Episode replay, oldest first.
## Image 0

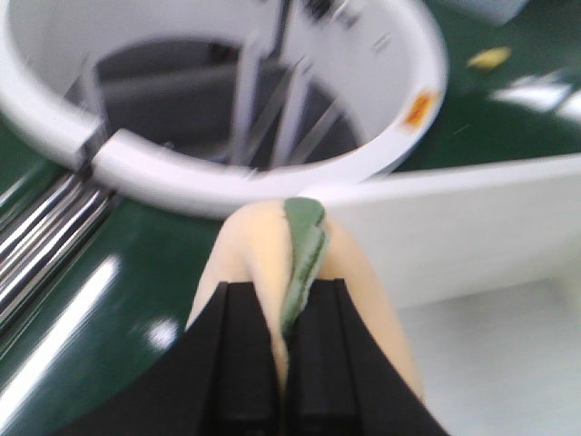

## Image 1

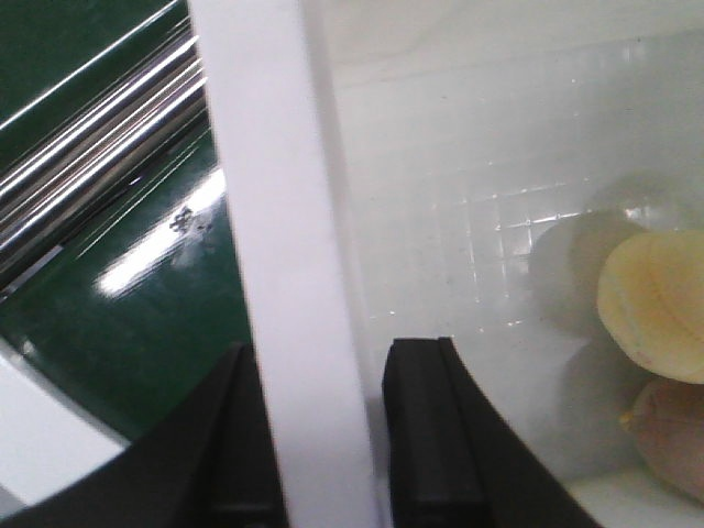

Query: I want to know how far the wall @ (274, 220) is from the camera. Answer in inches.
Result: roughly 3.5 inches
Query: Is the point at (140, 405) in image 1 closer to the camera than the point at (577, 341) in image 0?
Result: yes
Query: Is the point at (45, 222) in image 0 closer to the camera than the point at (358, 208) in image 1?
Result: no
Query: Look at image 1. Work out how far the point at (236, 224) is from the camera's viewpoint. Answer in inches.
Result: roughly 3.5 inches
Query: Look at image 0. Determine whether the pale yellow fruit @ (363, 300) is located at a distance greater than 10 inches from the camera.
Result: no
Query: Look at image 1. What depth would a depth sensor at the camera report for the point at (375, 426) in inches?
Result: roughly 3.5 inches
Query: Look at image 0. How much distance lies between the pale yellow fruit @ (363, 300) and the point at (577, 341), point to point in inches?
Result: roughly 18.5 inches
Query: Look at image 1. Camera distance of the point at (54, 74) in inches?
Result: roughly 16.2 inches
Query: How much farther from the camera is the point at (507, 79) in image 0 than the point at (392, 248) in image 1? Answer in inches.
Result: 17.1 inches
